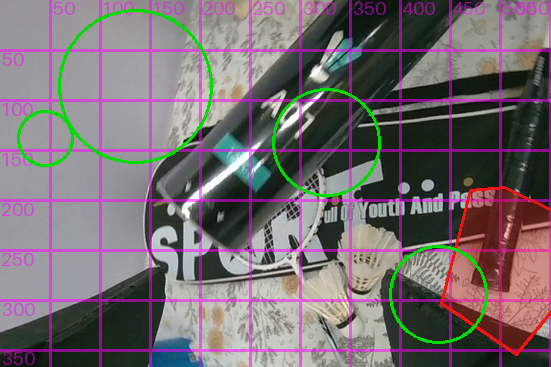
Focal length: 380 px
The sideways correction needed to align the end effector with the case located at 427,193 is 6.1 inches to the right.
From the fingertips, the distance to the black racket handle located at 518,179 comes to 10.5 inches.
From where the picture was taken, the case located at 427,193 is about 14.9 inches away.
